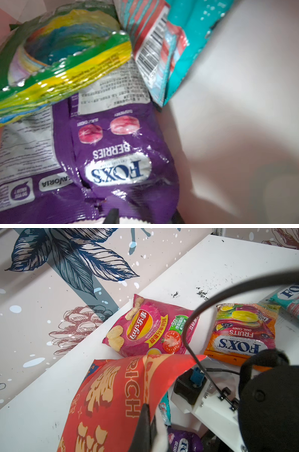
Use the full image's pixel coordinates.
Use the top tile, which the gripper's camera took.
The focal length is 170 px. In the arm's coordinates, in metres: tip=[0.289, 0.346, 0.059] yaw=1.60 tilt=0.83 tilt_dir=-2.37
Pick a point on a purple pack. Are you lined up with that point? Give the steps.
Purple pack: at (111, 159)
Where the gripper would land, going straight down: (141, 216)
Gap right in the picture ≈ -0.014 m
Gap up in the picture ≈ 0.029 m
Picture right, in the arm's axes = (cos(yaw), sin(yaw)) = (cos(1.60), sin(1.60)) = (-0.029, 1.000)
Picture up, in the arm's axes = (-sin(yaw), cos(yaw)) = (-1.000, -0.029)
Move = gap right × picture right + gap up × picture up = -0.014 × (-0.029, 1.000) + 0.029 × (-1.000, -0.029) = (-0.029, -0.015) m
Target = tip + move = (0.289, 0.346) + (-0.029, -0.015) = (0.260, 0.331) m
Length of the move = √((-0.029)² + (-0.015)²) = 0.033 m
Lined up (within 0.02 m)? 0.033 ≥ 0.02, so no
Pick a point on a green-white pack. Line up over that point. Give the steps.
Green-white pack: at (48, 70)
Where the gripper would land, going straight down: (141, 216)
Gap right in the picture ≈ -0.036 m
Gap up in the picture ≈ 0.075 m
Picture right, in the arm's axes = (cos(yaw), sin(yaw)) = (cos(1.60), sin(1.60)) = (-0.029, 1.000)
Picture up, in the arm's axes = (-sin(yaw), cos(yaw)) = (-1.000, -0.029)
Move = gap right × picture right + gap up × picture up = -0.036 × (-0.029, 1.000) + 0.075 × (-1.000, -0.029) = (-0.074, -0.038) m
Target = tip + move = (0.289, 0.346) + (-0.074, -0.038) = (0.215, 0.308) m
Length of the move = √((-0.074)² + (-0.038)²) = 0.083 m
Lined up before the move (within 0.02 m)? 0.083 ≥ 0.02, so no
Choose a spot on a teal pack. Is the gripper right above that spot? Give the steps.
Teal pack: at (185, 9)
Where the gripper would land, going straight down: (141, 216)
Gap right in the picture ≈ 0.036 m
Gap up in the picture ≈ 0.088 m
Picture right, in the arm's axes = (cos(yaw), sin(yaw)) = (cos(1.60), sin(1.60)) = (-0.029, 1.000)
Picture up, in the arm's axes = (-sin(yaw), cos(yaw)) = (-1.000, -0.029)
Move = gap right × picture right + gap up × picture up = 0.036 × (-0.029, 1.000) + 0.088 × (-1.000, -0.029) = (-0.089, 0.033) m
Target = tip + move = (0.289, 0.346) + (-0.089, 0.033) = (0.200, 0.379) m
Length of the move = √((-0.089)² + 0.033²) = 0.095 m
Lined up (within 0.02 m)? 0.095 ≥ 0.02, so no
